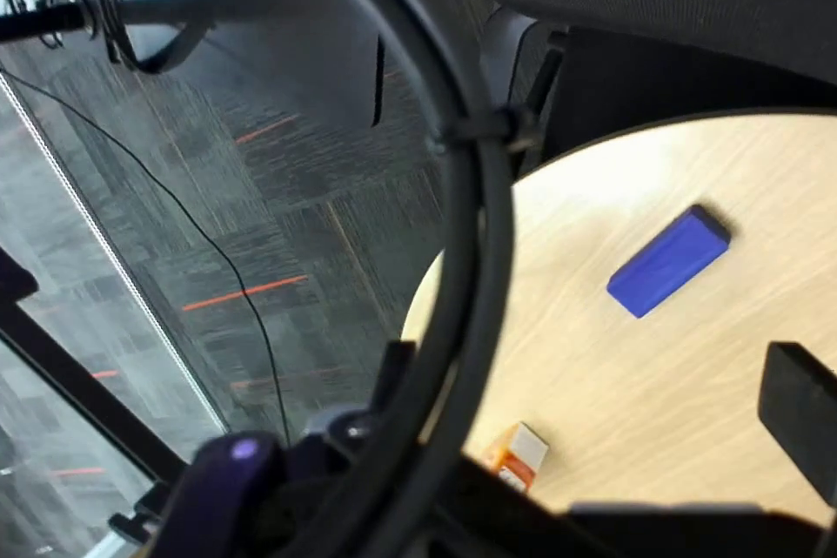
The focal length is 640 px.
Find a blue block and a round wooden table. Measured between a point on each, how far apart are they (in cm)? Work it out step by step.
Blue block: pixel (668, 261), depth ≈ 63.1 cm
Round wooden table: pixel (776, 318), depth ≈ 64.3 cm
Difference in the image plane ≈ 12.6 cm
Depth difference = 64.3 - 63.1 = 1.2 cm
Total distance = √(difference in the image plane² + depth difference²) = √(12.6² + 1.2²) = 12.7 cm
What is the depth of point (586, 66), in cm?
85.5
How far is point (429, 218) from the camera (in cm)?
164.8
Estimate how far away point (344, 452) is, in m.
0.109
